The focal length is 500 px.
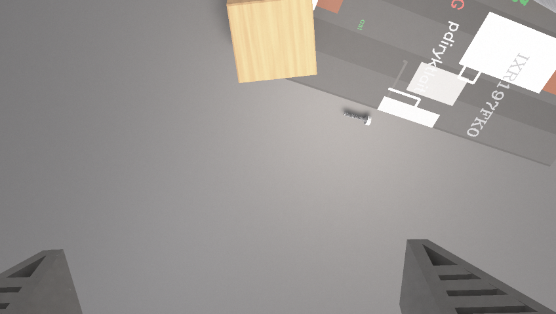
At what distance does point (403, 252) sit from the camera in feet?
1.516

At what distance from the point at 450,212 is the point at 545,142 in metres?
0.096

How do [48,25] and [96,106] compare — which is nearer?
[48,25]

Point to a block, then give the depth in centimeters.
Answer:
[272,38], 29.4 centimeters

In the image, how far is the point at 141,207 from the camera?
16.60 inches

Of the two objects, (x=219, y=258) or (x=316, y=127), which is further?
(x=219, y=258)

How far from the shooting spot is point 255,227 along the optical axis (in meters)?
0.439

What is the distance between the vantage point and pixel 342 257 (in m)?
0.462

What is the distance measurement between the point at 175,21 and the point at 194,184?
136 mm

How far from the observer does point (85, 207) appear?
1.378 feet

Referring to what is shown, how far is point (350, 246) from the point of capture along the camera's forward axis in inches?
17.93

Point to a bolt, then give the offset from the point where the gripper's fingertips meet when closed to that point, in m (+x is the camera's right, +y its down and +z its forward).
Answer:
[365,120], offset (0.075, -0.054, 0.275)

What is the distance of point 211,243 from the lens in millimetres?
447

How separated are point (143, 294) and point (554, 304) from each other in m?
0.416

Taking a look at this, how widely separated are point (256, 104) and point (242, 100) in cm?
1.1

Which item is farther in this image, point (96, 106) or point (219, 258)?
point (219, 258)

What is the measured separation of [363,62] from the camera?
0.357m

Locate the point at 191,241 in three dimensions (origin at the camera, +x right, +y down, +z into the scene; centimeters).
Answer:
(-7.8, 7.6, 44.4)

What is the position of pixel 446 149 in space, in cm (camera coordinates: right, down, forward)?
(13.7, -0.6, 40.2)
